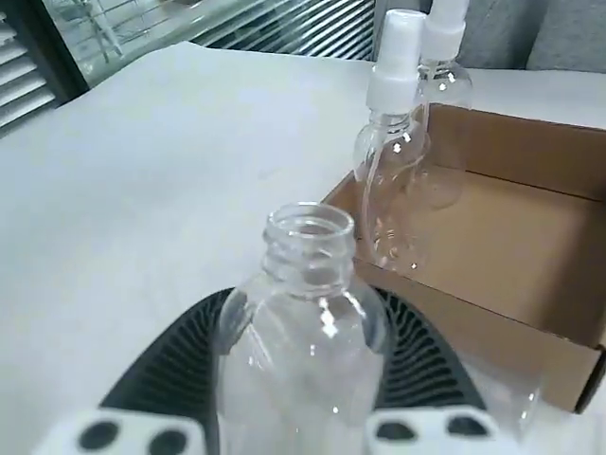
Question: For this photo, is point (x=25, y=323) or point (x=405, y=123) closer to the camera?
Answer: point (x=405, y=123)

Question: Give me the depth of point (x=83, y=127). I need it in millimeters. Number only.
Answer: 530

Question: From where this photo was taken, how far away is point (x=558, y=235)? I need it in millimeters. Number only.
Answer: 268

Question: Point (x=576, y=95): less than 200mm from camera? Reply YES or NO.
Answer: NO

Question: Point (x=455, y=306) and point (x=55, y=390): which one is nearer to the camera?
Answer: point (x=455, y=306)

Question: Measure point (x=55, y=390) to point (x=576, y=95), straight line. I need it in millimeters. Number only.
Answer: 459

